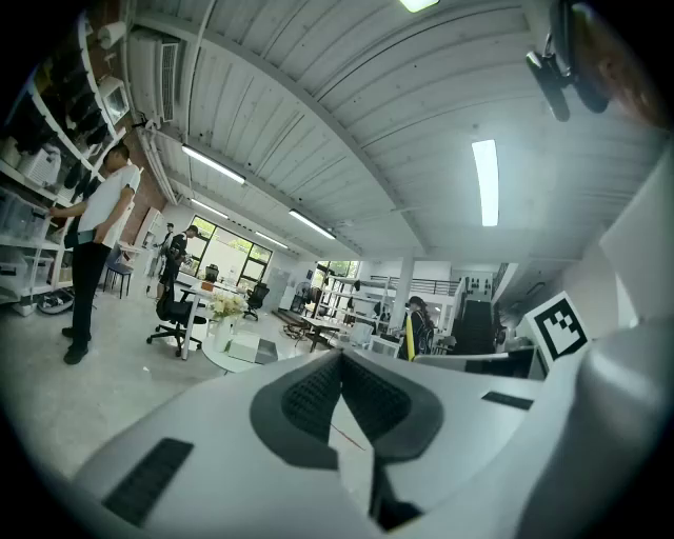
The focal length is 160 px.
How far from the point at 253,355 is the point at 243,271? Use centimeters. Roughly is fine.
The point at 253,355 lies at a distance from the point at 243,271 of about 488 centimeters.
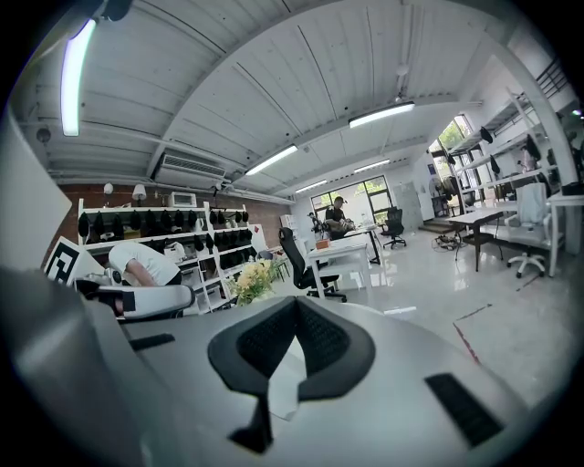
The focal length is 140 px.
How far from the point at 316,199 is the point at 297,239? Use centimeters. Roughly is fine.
The point at 316,199 lies at a distance from the point at 297,239 of about 177 centimeters.
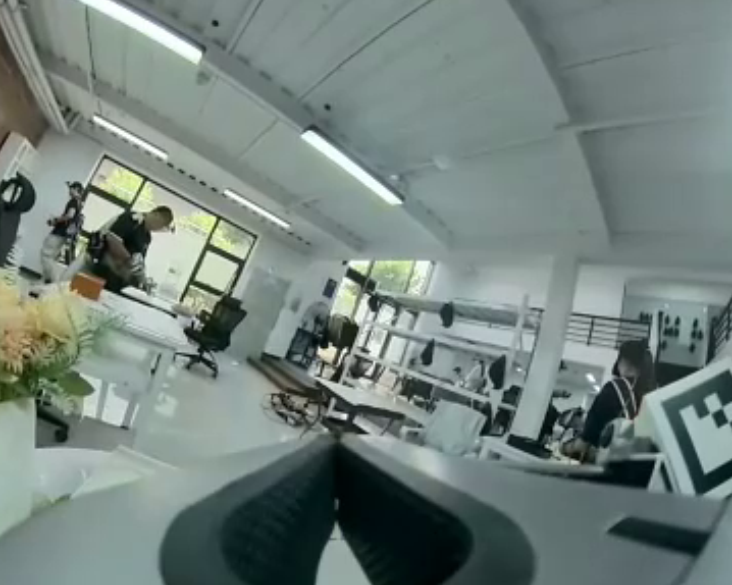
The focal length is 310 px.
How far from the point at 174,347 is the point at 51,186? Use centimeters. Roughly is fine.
The point at 174,347 lies at a distance from the point at 51,186 of about 487 centimeters.
